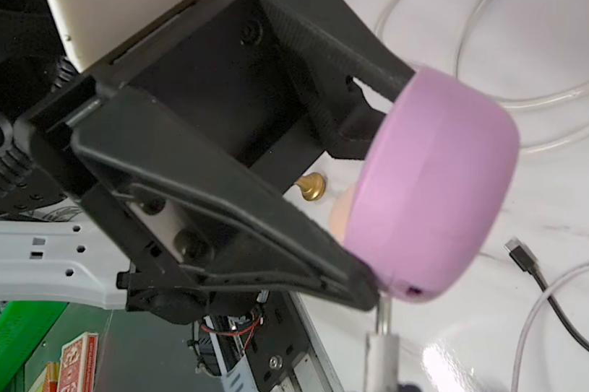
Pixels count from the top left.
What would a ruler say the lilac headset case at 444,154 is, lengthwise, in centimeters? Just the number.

4.2

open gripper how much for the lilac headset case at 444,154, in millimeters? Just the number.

27

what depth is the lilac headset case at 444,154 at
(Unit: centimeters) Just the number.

9.1

